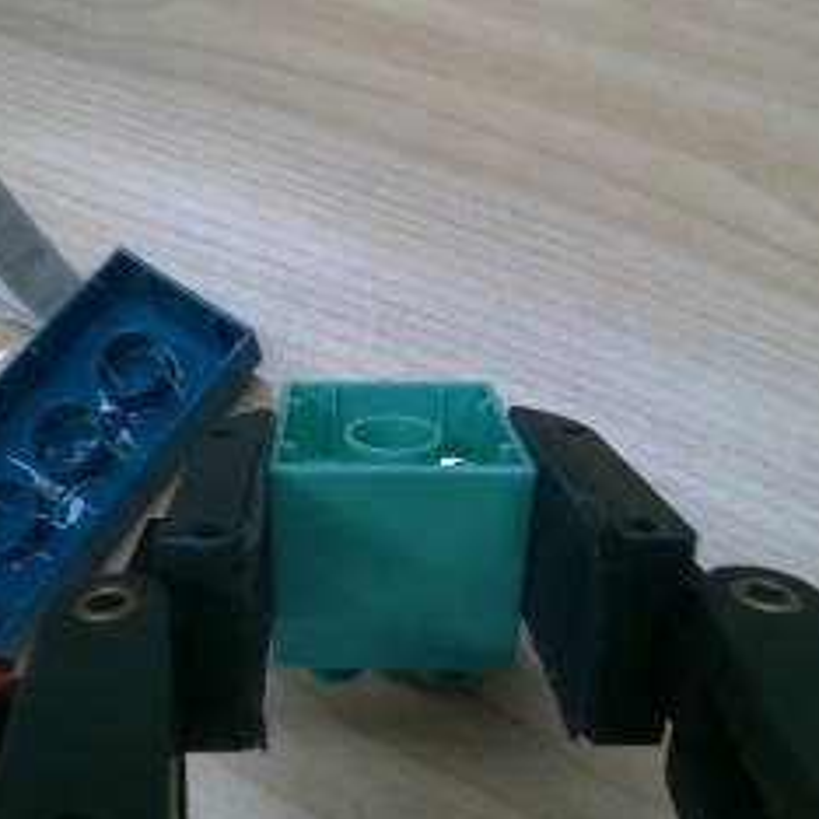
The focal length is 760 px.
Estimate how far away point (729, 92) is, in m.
0.153
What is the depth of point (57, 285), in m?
0.131
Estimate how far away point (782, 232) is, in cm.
14.0
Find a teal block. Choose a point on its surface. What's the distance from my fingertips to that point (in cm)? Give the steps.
Where the fingertips would meet: pixel (387, 461), depth ≈ 11.2 cm
Teal block: pixel (393, 617), depth ≈ 8.5 cm
Forward = object depth − fingertip depth = 8.5 − 11.2 = -2.7 cm
Right of the fingertips ≈ -0.1 cm
Down from the fingertips ≈ 1.6 cm
Distance = √(forward² + right² + down²) = √((-2.7)² + (-0.1)² + 1.6²) = 3.1 cm
